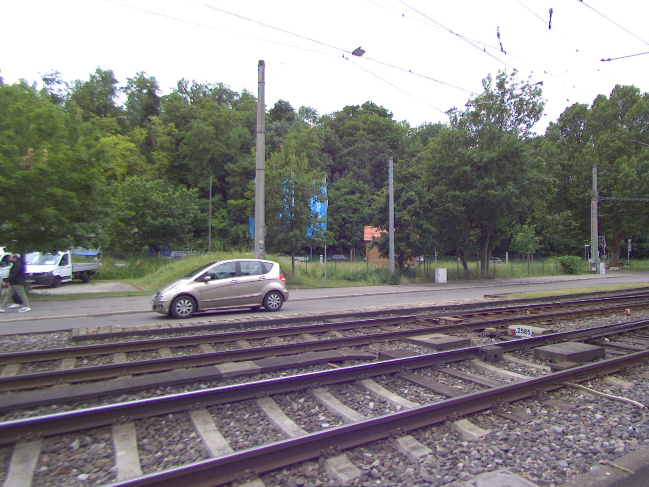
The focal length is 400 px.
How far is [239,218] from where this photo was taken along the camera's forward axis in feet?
220

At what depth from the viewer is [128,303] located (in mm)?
14146

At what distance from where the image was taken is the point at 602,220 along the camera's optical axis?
170 ft

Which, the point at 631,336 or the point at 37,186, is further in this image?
the point at 37,186

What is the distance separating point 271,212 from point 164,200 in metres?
17.4

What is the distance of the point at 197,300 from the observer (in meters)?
11.0

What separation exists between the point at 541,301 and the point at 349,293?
26.8 feet

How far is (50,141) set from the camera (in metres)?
15.9

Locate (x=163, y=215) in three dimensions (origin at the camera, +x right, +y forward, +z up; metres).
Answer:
(-13.75, 35.18, 2.28)

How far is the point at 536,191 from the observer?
25.3 meters

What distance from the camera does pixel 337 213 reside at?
204 feet

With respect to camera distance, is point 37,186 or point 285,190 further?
point 285,190

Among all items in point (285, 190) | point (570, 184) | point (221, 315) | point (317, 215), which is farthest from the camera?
point (570, 184)

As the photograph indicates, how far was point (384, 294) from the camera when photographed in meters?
16.1

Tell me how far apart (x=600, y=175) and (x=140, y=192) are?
49.7 m

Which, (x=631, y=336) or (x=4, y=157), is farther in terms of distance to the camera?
(x=4, y=157)

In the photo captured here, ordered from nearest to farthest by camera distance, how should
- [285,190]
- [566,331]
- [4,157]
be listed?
1. [566,331]
2. [4,157]
3. [285,190]

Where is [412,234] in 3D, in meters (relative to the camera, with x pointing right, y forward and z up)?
(5.67, 25.24, 0.56)

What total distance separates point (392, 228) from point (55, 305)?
18675mm

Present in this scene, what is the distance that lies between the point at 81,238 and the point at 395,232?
55.7 ft

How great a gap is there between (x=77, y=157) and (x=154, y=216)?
18.3 metres

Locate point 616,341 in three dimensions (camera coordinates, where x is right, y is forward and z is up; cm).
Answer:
(512, 671, -165)

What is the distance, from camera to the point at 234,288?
1151 centimetres
